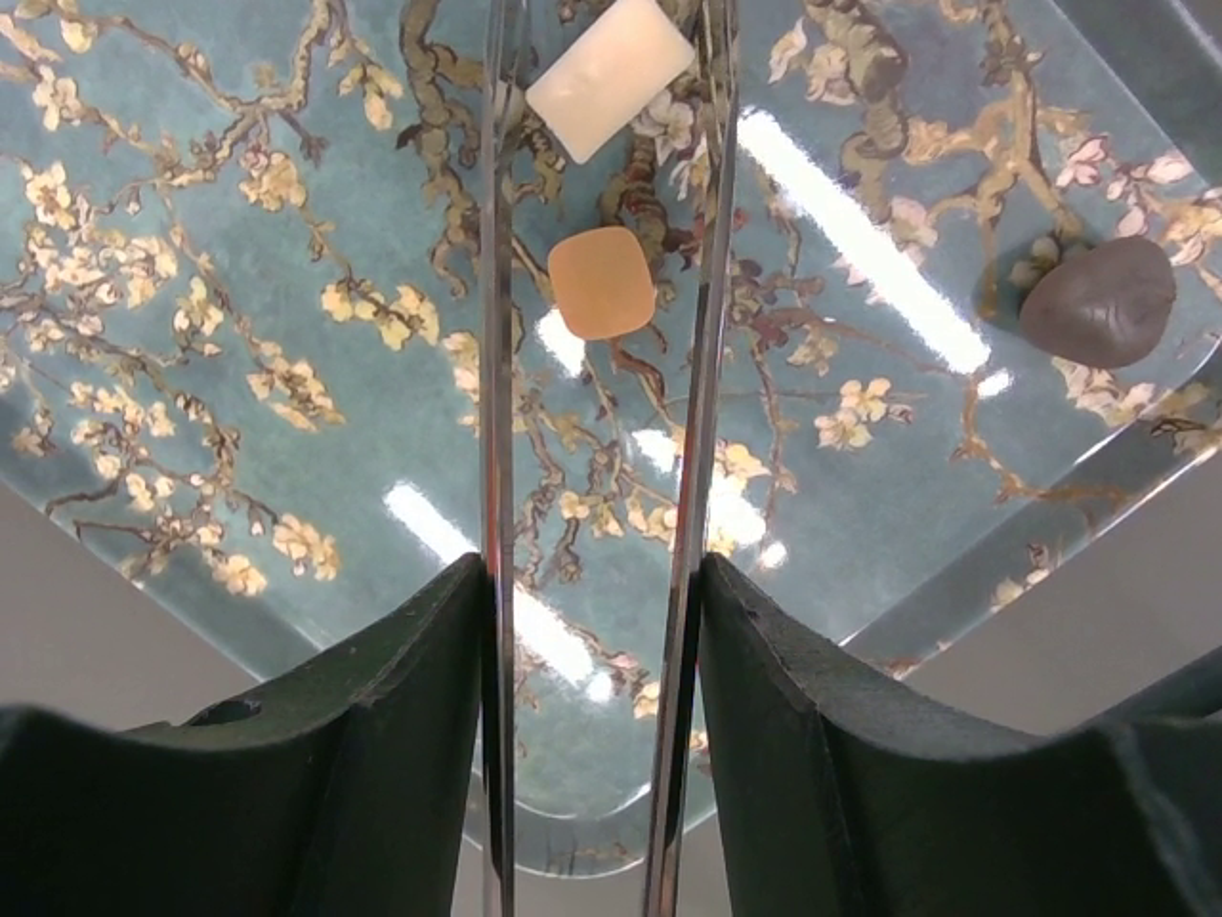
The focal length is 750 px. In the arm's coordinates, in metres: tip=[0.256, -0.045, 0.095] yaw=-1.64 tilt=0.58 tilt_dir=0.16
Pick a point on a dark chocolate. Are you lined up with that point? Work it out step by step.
Dark chocolate: at (1100, 310)
Spot straight below the gripper: (634, 455)
Gap right in the picture ≈ 0.111 m
Gap up in the picture ≈ 0.048 m
Picture right, in the arm's axes = (cos(yaw), sin(yaw)) = (cos(-1.64), sin(-1.64)) = (-0.069, -0.998)
Picture up, in the arm's axes = (-sin(yaw), cos(yaw)) = (0.998, -0.069)
Move = gap right * picture right + gap up * picture up = 0.111 * (-0.069, -0.998) + 0.048 * (0.998, -0.069) = (0.040, -0.114) m
Goal = tip + move = (0.256, -0.045) + (0.040, -0.114) = (0.296, -0.159) m
Length of the move = sqrt(0.040^2 + (-0.114)^2) = 0.121 m
Lined up (within 0.02 m)? 0.121 >= 0.02, so no
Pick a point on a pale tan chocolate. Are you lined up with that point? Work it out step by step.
Pale tan chocolate: at (600, 268)
Spot straight below the gripper: (634, 455)
Gap right in the picture ≈ -0.008 m
Gap up in the picture ≈ 0.055 m
Picture right, in the arm's axes = (cos(yaw), sin(yaw)) = (cos(-1.64), sin(-1.64)) = (-0.069, -0.998)
Picture up, in the arm's axes = (-sin(yaw), cos(yaw)) = (0.998, -0.069)
Move = gap right * picture right + gap up * picture up = -0.008 * (-0.069, -0.998) + 0.055 * (0.998, -0.069) = (0.055, 0.004) m
Goal = tip + move = (0.256, -0.045) + (0.055, 0.004) = (0.311, -0.041) m
Length of the move = sqrt(0.055^2 + 0.004^2) = 0.055 m
Lined up (within 0.02 m)? 0.055 >= 0.02, so no
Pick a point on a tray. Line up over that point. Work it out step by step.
Tray: at (239, 190)
Spot straight below the gripper: (634, 455)
Gap right in the picture ≈ -0.112 m
Gap up in the picture ≈ 0.074 m
Picture right, in the arm's axes = (cos(yaw), sin(yaw)) = (cos(-1.64), sin(-1.64)) = (-0.069, -0.998)
Picture up, in the arm's axes = (-sin(yaw), cos(yaw)) = (0.998, -0.069)
Move = gap right * picture right + gap up * picture up = -0.112 * (-0.069, -0.998) + 0.074 * (0.998, -0.069) = (0.082, 0.107) m
Goal = tip + move = (0.256, -0.045) + (0.082, 0.107) = (0.338, 0.062) m
Length of the move = sqrt(0.082^2 + 0.107^2) = 0.135 m
Lined up to begin with (within 0.02 m)? 0.135 >= 0.02, so no
